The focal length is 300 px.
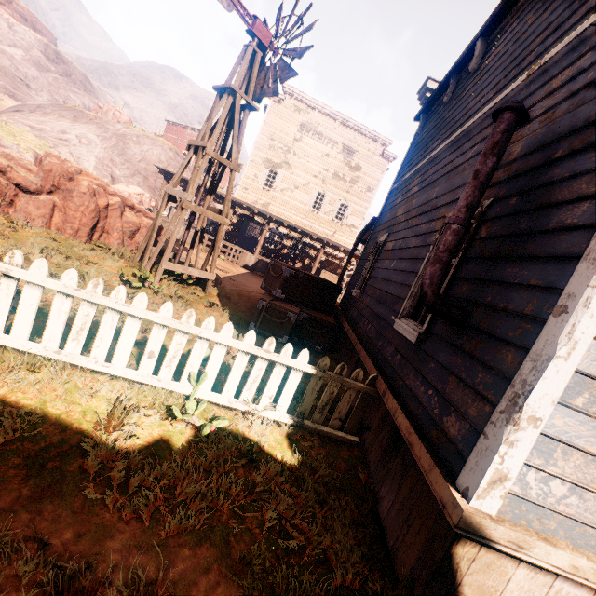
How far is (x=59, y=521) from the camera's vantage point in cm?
191

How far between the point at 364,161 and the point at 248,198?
9.46 metres

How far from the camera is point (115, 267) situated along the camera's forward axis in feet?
24.9

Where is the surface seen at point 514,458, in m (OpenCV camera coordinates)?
(1.31, 0.97, 1.81)

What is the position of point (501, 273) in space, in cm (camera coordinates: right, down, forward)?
(170, -21, 249)

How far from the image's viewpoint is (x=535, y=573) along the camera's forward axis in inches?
80.8

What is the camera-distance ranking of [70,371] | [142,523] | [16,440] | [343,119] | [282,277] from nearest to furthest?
[142,523]
[16,440]
[70,371]
[282,277]
[343,119]

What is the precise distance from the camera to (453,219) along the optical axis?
2596mm

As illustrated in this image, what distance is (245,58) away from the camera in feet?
25.1

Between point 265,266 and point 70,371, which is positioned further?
point 265,266

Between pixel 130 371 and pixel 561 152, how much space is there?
15.1 ft

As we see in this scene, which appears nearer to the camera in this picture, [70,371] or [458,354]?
[458,354]

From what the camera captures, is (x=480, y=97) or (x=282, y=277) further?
(x=282, y=277)

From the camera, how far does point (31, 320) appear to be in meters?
3.14

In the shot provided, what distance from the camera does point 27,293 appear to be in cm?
308

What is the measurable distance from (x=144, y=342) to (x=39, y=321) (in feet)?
4.37

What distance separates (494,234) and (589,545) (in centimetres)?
236

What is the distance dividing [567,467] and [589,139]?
225 centimetres

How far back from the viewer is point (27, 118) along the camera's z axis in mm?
29266

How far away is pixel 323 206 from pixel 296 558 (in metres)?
23.0

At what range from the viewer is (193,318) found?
346 centimetres

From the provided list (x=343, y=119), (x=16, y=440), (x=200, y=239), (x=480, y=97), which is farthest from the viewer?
(x=343, y=119)

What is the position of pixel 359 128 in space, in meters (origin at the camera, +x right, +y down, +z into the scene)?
(4.66, -12.72, 22.42)
